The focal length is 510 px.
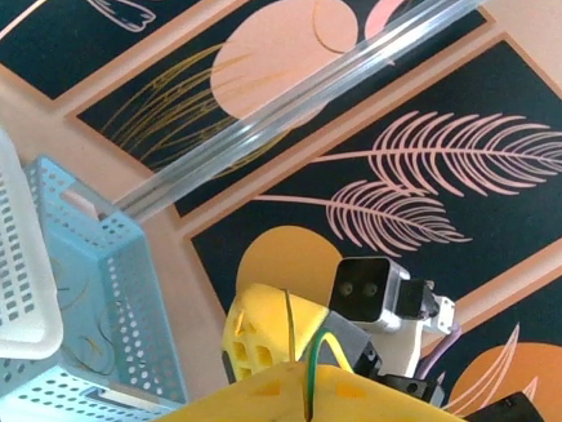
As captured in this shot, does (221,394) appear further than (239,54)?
No

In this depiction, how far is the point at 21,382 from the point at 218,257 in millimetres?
424

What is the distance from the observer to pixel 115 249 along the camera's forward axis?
752 millimetres

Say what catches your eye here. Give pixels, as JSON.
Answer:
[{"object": "yellow-green strand", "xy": [312, 369]}]

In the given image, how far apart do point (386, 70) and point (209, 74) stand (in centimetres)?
30.3

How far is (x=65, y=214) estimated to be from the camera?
672 millimetres

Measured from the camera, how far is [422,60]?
0.835 metres

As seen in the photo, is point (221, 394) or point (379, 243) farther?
point (379, 243)

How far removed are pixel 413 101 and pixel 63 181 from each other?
536mm

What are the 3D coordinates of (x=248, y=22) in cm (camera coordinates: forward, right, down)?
(69.4, -4.5, -25.8)

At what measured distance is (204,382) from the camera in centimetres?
78.1

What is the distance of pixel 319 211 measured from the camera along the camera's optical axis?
0.816 meters

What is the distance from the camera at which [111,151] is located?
78.3 centimetres

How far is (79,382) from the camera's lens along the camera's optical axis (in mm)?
467

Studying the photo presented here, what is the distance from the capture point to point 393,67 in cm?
84.7

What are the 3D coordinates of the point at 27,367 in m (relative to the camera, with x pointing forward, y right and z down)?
(0.450, -0.222, 0.136)

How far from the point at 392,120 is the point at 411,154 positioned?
0.067 metres

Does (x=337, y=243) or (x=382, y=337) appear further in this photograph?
(x=337, y=243)
